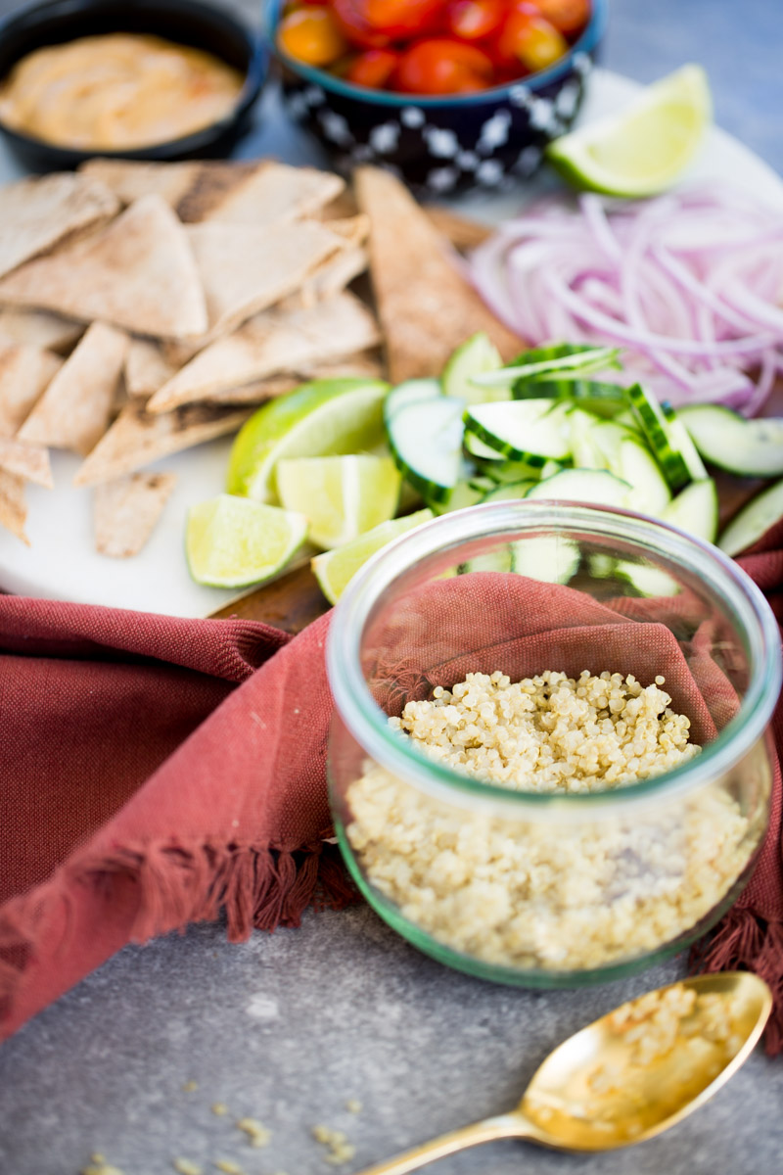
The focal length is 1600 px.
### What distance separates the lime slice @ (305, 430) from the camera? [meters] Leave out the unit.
0.439

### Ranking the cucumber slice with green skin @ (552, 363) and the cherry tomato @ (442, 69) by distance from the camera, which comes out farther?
cherry tomato

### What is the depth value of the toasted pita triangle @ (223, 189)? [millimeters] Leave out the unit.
493

